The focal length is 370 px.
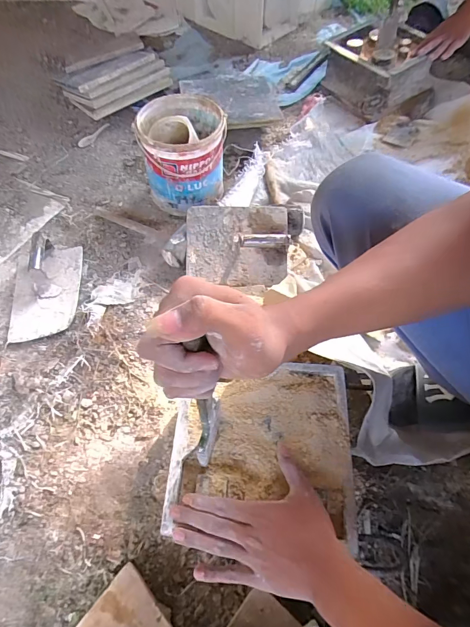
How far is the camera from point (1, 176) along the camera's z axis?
94.0 cm

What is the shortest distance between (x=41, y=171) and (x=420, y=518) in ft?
3.616

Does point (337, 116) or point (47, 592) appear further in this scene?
point (337, 116)

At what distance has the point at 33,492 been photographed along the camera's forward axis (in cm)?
57.6

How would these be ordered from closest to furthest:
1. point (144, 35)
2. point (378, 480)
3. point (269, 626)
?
point (269, 626) < point (378, 480) < point (144, 35)

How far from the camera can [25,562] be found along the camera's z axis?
0.535 meters

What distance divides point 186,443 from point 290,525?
154 millimetres

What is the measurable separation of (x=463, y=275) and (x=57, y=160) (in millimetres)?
1002

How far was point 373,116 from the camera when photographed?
3.418 ft

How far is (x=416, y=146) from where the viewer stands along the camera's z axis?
39.46 inches

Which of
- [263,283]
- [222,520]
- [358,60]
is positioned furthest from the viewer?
[358,60]

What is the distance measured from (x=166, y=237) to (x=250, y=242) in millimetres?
211

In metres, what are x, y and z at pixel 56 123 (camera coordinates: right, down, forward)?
(-0.507, -0.542, 1.023)

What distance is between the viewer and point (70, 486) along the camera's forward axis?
58.2 centimetres

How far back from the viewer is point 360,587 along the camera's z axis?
1.103 feet

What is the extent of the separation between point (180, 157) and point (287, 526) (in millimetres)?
645

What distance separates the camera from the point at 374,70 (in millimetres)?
1014

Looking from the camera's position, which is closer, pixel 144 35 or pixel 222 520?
pixel 222 520

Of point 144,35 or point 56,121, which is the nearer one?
point 56,121

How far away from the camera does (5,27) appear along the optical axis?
50.46 inches

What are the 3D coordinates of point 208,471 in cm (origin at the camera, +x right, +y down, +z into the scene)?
(-3.6, 20.5, 48.3)

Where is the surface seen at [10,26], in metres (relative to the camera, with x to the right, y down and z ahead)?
(-0.808, -1.032, 1.281)

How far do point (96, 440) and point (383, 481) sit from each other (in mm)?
466
